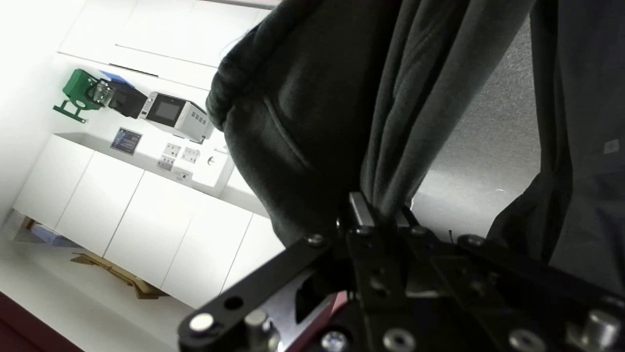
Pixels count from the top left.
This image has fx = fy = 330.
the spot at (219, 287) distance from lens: 2.25 m
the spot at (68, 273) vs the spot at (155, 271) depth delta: 0.62 m
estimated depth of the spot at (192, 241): 2.40 m
